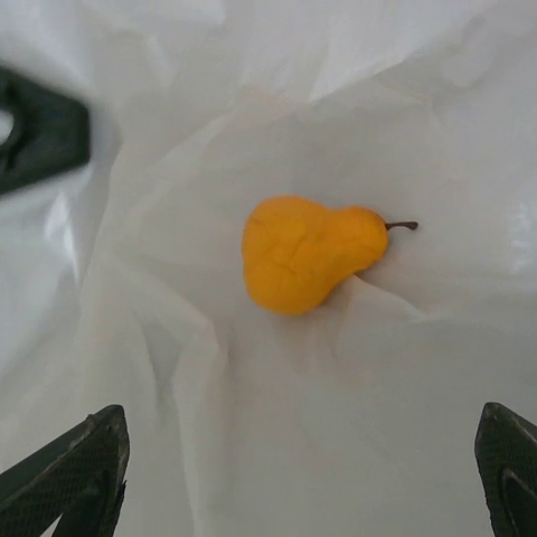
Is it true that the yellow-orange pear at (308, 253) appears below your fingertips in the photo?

No.

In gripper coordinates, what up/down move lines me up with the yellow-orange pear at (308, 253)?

For the arm to point straight at the yellow-orange pear at (308, 253), its up/down shift in gripper coordinates is 1in down.

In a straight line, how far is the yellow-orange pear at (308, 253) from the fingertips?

The fingertips are 6in from the yellow-orange pear at (308, 253).

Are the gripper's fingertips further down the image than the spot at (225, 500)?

No.

